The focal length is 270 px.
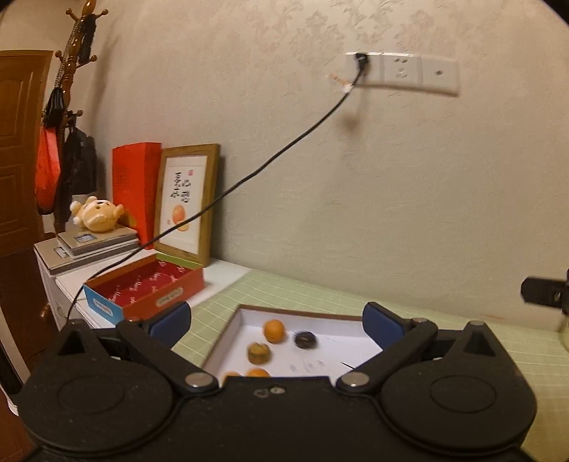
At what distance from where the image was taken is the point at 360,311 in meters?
0.530

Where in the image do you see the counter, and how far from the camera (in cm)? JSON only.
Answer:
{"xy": [309, 291], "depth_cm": 61.3}

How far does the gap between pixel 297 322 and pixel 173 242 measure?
51.1 cm

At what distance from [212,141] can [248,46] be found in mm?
306

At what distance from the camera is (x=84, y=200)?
1009mm

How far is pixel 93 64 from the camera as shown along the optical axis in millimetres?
1019

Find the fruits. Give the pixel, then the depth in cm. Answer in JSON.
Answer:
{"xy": [274, 331], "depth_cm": 42.3}

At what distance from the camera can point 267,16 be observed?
54.4 centimetres

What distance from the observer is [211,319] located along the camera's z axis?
1.593ft

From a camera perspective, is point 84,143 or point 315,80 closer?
point 315,80

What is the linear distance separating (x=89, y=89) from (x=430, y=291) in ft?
6.110

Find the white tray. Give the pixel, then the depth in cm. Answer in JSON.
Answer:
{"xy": [228, 338], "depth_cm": 40.9}

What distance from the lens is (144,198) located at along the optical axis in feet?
2.585

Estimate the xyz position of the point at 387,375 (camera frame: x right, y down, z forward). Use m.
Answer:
(0.030, 0.037, 0.062)

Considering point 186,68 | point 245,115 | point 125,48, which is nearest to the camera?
point 245,115

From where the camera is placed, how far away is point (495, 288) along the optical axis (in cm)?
45.7

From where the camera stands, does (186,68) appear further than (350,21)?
Yes

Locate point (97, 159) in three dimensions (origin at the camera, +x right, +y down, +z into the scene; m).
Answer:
(-0.939, -0.422, 1.086)

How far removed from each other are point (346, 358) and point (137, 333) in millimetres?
387

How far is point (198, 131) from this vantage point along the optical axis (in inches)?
29.30
